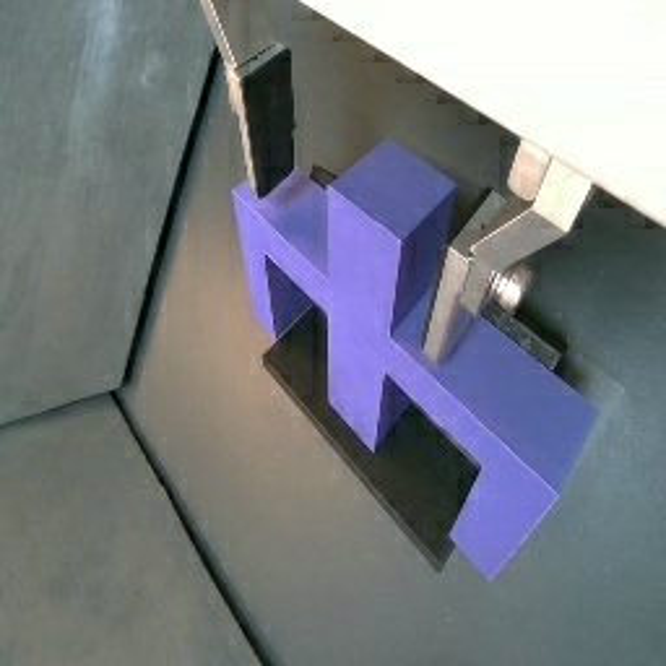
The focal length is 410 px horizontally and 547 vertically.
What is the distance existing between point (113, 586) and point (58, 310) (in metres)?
0.169

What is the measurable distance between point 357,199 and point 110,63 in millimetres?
246

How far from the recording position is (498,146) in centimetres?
19.1

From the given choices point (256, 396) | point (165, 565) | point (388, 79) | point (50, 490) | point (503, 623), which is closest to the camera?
point (503, 623)

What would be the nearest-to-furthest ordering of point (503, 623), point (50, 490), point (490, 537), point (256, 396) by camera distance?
point (490, 537)
point (503, 623)
point (256, 396)
point (50, 490)

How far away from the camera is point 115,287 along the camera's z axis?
0.328m

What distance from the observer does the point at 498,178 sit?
0.192 metres

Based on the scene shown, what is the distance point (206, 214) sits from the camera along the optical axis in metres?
0.303

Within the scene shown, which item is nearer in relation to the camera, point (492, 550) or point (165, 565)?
point (492, 550)

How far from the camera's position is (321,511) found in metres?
0.251

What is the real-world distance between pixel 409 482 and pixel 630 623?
0.097 metres

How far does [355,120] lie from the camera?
233 millimetres

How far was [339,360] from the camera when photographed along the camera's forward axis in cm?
18.0

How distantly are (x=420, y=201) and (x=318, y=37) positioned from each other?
16.1cm

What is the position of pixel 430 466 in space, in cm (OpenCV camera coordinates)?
(5.0, 4.8, 19.3)

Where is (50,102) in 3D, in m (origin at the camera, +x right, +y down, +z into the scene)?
(-0.194, -0.122, 0.283)

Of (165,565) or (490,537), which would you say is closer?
(490,537)

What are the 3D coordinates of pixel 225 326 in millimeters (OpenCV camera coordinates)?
(-73, -3, 295)

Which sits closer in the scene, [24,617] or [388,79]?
[388,79]

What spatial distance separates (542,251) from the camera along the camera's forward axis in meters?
0.182

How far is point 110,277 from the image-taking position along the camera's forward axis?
0.325 m

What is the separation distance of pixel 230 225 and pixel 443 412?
202 mm

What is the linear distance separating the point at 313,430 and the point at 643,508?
164 mm
